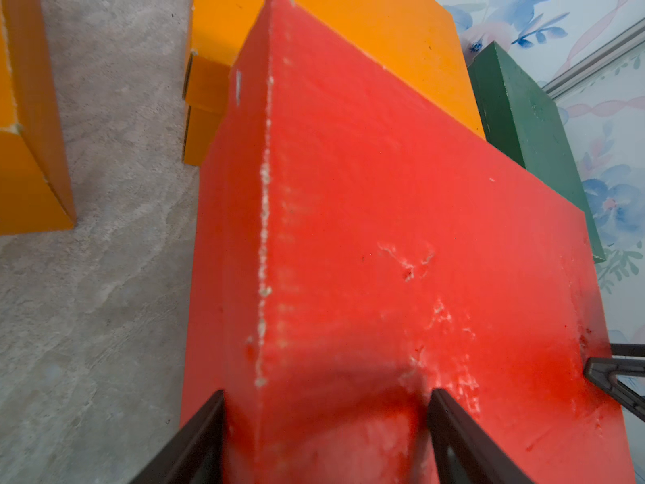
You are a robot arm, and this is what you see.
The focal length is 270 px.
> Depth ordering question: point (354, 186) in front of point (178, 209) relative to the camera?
yes
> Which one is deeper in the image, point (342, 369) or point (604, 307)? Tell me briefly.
Point (604, 307) is farther.
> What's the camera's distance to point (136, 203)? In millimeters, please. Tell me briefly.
Maybe 229 mm.
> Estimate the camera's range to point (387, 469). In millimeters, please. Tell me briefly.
Depth: 81 mm.
